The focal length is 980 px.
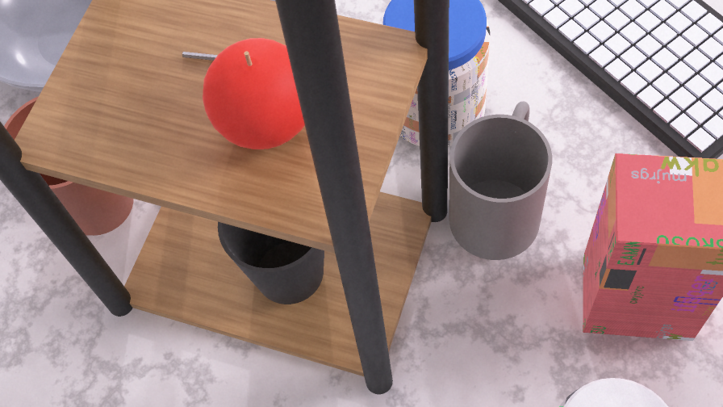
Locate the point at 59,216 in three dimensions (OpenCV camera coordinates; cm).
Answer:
(-20.0, 0.9, 64.6)

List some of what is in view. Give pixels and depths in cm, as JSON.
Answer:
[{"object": "mug", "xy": [499, 173], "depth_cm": 81.1}, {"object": "box", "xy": [655, 248], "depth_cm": 61.3}]

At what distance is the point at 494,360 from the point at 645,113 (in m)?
0.253

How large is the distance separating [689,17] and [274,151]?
473 mm

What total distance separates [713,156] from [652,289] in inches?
7.53

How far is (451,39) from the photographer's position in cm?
74.1

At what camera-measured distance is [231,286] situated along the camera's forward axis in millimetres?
788

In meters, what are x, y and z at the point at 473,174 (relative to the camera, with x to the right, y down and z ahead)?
(0.092, -0.024, 0.804)

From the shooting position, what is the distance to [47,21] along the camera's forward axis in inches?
36.88

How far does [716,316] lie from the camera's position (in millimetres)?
757

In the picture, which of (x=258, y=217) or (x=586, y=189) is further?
(x=586, y=189)

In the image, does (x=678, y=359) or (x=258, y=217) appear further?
(x=678, y=359)

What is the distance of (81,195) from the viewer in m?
0.753

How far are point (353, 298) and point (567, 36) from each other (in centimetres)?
40.3

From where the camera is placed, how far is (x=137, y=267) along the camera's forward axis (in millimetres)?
802

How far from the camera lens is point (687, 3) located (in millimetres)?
878

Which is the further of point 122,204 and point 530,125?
point 122,204

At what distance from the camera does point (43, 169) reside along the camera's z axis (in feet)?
1.915
